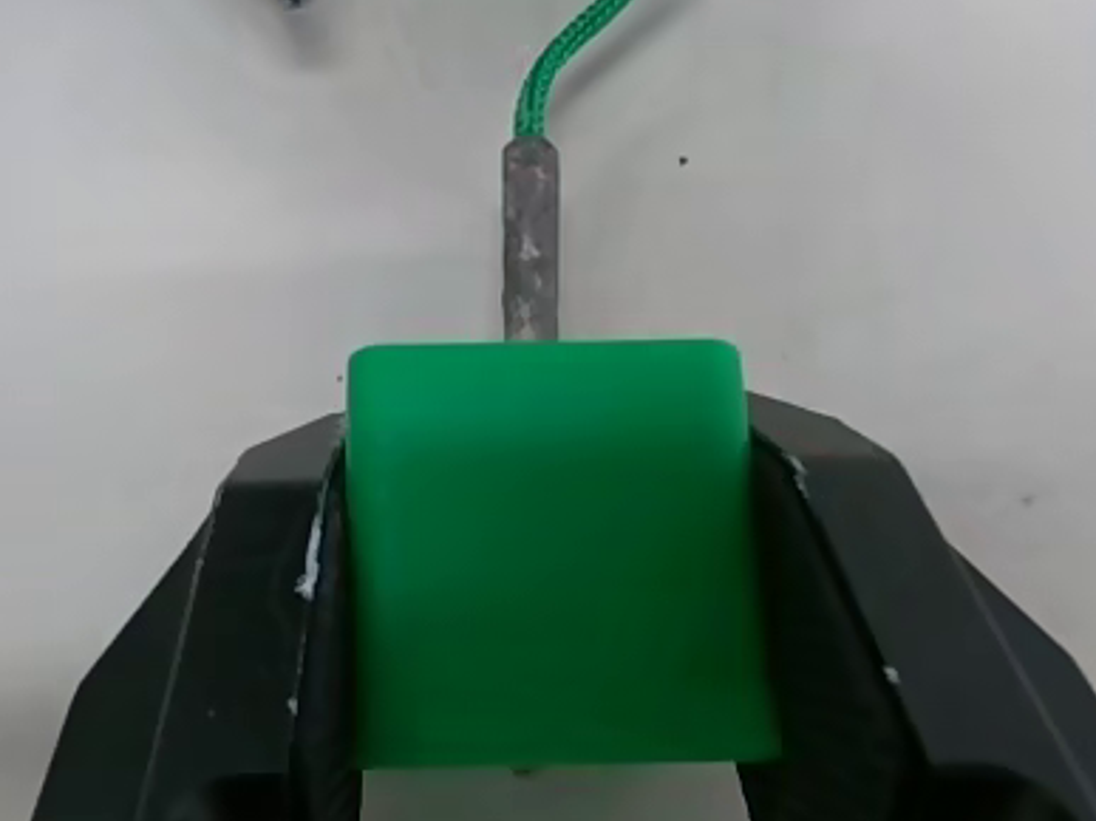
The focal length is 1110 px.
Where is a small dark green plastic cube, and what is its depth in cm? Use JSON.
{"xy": [545, 547], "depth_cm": 7.5}
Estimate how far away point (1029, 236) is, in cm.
10.9
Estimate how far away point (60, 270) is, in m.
0.109
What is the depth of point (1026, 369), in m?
0.105
